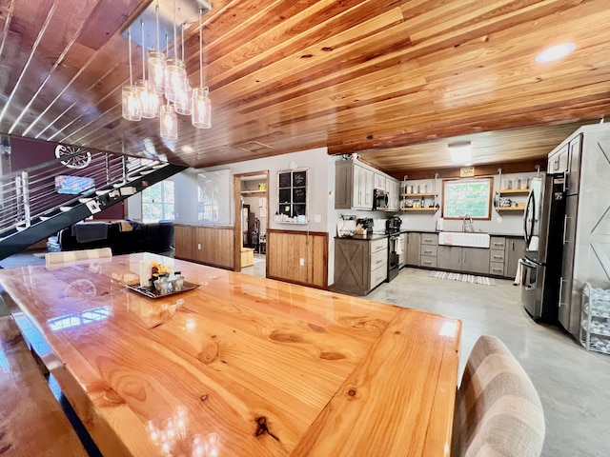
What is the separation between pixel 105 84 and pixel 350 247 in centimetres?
357

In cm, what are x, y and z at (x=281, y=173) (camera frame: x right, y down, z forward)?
(-43, -101, 467)

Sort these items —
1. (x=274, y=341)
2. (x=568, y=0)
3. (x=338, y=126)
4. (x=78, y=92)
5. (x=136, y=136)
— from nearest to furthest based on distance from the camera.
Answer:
1. (x=274, y=341)
2. (x=568, y=0)
3. (x=78, y=92)
4. (x=338, y=126)
5. (x=136, y=136)

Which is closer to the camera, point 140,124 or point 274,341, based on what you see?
point 274,341

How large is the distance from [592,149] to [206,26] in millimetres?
3631

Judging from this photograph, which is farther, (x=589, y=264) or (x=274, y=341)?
(x=589, y=264)

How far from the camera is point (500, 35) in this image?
5.23 feet

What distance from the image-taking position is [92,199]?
4.96 metres

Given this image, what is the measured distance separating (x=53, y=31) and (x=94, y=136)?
2.71 metres

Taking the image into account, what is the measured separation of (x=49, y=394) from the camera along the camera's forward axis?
3.56ft

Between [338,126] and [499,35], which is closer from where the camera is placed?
[499,35]

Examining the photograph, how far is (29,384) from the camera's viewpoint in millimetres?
1135

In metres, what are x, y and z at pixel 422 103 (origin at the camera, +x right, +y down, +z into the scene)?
(1.20, -1.28, 2.57)

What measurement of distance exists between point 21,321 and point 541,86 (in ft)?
13.3

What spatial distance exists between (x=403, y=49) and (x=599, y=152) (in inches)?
94.7

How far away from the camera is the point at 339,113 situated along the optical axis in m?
2.88

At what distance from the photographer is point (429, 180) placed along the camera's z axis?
629cm

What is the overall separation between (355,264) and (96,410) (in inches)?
148

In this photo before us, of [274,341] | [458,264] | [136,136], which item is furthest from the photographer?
[458,264]

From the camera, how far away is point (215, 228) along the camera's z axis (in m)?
5.80

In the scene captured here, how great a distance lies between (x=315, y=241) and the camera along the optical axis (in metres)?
4.28

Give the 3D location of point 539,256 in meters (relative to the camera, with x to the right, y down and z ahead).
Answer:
(2.83, 0.34, 3.04)

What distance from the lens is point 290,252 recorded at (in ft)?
15.1
